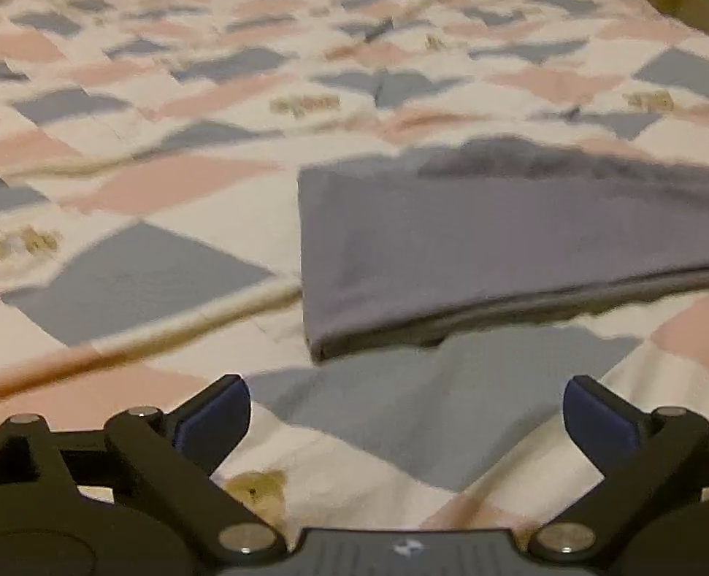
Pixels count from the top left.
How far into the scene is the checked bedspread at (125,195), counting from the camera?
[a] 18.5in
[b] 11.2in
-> a
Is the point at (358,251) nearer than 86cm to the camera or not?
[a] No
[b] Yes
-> b
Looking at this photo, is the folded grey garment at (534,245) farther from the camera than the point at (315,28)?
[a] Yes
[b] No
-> b
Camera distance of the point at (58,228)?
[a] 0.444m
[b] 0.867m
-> a
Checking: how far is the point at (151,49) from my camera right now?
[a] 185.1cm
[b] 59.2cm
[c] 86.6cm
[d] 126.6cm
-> c
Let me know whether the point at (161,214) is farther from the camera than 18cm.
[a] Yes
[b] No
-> a
